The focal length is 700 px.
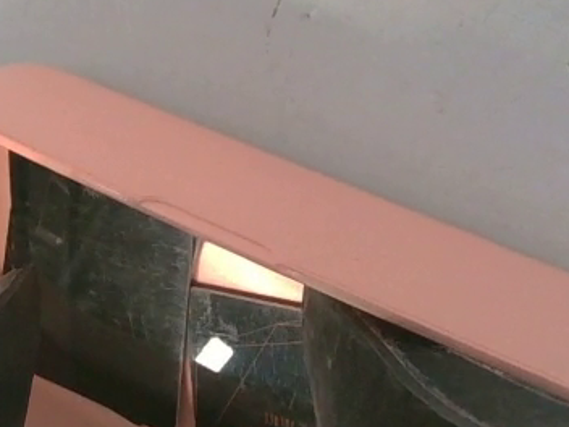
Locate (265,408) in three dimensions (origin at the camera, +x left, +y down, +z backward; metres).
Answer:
(0.005, 0.046, -0.165)

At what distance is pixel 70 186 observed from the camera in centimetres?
16.4

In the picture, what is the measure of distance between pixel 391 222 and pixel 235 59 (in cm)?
4.8

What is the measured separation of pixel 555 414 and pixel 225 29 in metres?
0.097

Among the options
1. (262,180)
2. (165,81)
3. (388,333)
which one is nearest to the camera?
(388,333)

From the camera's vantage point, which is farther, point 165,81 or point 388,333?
point 165,81

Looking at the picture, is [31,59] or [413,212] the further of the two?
[31,59]

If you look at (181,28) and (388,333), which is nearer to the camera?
(388,333)

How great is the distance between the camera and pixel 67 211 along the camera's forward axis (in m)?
0.168

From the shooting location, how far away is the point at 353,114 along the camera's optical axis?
14.2 centimetres

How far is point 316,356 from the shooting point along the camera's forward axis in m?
0.140

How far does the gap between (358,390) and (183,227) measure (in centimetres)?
3.7

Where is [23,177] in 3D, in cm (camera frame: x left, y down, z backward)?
(6.6, -0.9, -16.9)

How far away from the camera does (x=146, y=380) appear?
0.179m

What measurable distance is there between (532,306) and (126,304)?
0.097 metres

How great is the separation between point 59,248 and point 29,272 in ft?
0.124

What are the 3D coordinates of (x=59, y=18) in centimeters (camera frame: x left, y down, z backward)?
(5.3, -4.6, -15.8)

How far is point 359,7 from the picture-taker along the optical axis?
13.3cm

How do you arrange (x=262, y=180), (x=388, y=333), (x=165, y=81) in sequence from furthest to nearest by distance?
(x=165, y=81), (x=262, y=180), (x=388, y=333)

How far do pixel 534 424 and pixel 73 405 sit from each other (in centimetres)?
14.5

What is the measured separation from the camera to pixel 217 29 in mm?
145

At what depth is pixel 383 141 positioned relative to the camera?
142mm

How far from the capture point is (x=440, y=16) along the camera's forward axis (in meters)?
0.129
